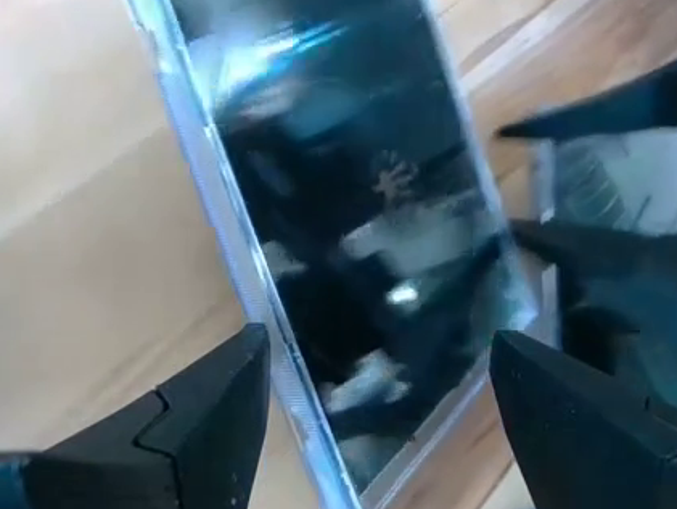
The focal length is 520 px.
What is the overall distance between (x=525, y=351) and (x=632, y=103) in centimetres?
10.8

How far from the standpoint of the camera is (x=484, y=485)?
211 millimetres

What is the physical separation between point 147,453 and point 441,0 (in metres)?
0.216

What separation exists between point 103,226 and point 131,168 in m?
0.020

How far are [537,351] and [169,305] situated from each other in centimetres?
11.3

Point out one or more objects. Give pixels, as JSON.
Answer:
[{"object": "squarish black jewel case", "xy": [344, 244]}]

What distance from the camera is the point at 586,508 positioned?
0.072m

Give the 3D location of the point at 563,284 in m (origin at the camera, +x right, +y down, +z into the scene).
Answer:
(0.076, 0.010, 0.174)

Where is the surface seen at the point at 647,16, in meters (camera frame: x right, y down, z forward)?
(0.169, -0.130, 0.281)

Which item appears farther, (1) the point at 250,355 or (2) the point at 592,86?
(2) the point at 592,86

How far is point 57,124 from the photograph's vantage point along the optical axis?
0.152 m

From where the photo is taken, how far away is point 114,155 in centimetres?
15.8

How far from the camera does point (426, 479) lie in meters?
0.198

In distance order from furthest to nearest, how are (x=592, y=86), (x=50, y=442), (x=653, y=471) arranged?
(x=592, y=86)
(x=50, y=442)
(x=653, y=471)

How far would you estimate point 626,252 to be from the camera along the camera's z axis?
149 mm

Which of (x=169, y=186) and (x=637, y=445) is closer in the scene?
(x=637, y=445)

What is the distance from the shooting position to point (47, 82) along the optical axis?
15.2 cm

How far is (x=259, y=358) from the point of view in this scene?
89 mm
